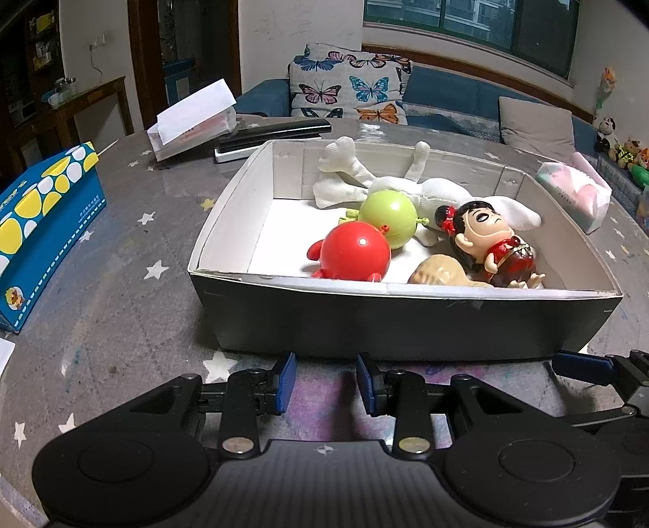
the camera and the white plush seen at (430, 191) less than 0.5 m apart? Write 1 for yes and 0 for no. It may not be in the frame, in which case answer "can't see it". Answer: 1
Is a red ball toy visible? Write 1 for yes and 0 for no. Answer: 1
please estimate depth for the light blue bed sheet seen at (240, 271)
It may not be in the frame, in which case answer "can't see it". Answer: can't see it
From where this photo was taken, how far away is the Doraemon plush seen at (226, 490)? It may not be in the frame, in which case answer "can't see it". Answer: can't see it
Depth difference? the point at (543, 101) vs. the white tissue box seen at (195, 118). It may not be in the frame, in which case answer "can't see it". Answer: Approximately 1.174 m
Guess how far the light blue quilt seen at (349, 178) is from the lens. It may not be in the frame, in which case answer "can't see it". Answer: can't see it
